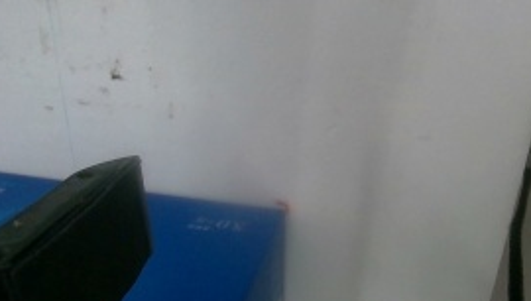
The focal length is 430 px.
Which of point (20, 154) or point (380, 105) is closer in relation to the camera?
point (380, 105)

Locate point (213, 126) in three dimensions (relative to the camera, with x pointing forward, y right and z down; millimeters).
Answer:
(277, -32, -15)

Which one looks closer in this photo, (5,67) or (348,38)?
(348,38)

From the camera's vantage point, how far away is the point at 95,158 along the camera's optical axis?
308 mm

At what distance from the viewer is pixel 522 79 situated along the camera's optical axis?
0.220 meters

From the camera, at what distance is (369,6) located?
0.751 ft

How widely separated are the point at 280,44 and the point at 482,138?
130 mm

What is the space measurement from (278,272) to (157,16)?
175 millimetres

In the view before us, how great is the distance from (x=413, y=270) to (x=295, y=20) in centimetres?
17.7

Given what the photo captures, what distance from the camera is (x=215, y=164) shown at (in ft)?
0.936

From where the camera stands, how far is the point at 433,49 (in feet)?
0.745

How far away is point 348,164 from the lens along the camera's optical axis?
26.1cm

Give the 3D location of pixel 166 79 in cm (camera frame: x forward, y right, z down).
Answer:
(27.4, -6.1, -4.4)

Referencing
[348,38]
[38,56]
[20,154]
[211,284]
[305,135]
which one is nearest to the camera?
[211,284]

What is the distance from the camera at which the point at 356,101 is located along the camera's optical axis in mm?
248

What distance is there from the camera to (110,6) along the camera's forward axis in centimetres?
26.7

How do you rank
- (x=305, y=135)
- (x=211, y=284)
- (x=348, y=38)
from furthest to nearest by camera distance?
1. (x=305, y=135)
2. (x=348, y=38)
3. (x=211, y=284)

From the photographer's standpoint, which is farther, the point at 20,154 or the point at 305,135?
the point at 20,154

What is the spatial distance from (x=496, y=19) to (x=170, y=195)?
23.0 centimetres

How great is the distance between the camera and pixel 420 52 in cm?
22.9

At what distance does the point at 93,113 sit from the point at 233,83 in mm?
100

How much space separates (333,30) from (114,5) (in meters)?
0.132

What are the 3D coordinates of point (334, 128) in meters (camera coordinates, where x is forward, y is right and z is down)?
(0.256, 0.043, -0.013)
